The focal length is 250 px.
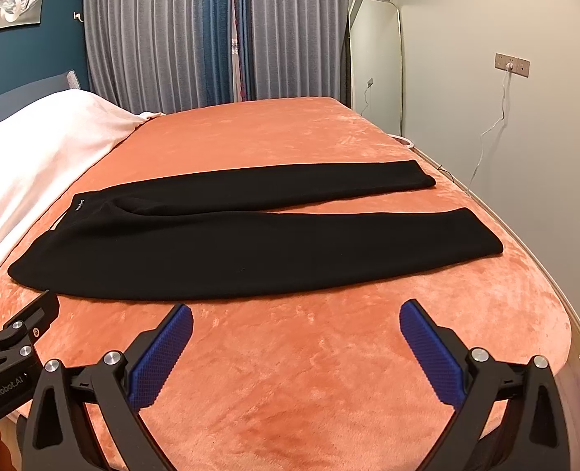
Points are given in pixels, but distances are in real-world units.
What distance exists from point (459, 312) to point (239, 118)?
113.9cm

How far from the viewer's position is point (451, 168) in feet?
4.920

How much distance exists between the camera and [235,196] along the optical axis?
48.8cm

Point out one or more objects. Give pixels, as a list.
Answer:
- white cable (503, 101)

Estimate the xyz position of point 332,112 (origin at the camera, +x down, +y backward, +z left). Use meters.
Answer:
(-0.581, -1.097, -0.201)

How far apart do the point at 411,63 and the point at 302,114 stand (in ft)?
4.699

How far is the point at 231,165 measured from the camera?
0.634 metres

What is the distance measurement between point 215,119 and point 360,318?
3.754ft

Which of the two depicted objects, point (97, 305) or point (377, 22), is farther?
point (377, 22)

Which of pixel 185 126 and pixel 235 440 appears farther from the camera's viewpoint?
pixel 185 126

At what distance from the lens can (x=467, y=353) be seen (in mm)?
68

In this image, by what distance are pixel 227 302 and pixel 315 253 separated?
0.463ft

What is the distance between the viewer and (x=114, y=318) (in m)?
0.274

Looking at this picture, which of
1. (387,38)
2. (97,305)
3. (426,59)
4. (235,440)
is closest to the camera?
(235,440)

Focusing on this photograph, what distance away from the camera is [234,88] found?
188.7 cm

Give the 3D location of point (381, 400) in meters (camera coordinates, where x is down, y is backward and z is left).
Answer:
(0.167, -0.206, -0.091)

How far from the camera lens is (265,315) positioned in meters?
0.291

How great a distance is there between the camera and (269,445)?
17.6 cm
